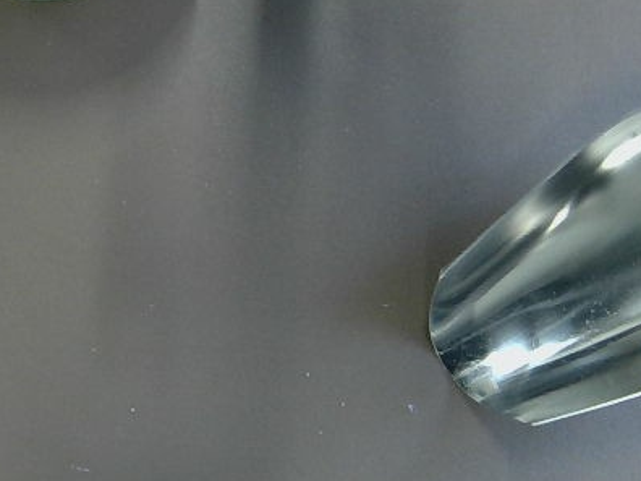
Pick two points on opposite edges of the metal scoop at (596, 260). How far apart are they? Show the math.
Actual size ≈ 9.3 cm
Edges: (566, 164), (639, 394)
Size in the image = √((639 - 566)² + (394 - 164)²) = 241 px
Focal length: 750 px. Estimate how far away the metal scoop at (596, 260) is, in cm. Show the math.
Depth = focal length · actual size / size in the image = 750 · 9.3 / 241 = 28.9 cm
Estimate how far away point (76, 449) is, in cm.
31.2
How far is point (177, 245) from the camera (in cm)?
31.9
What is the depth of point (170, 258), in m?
0.319
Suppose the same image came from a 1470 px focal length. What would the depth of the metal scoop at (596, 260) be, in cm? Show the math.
Depth = focal length · actual size / size in the image = 1470 · 9.3 / 241 = 56.7 cm
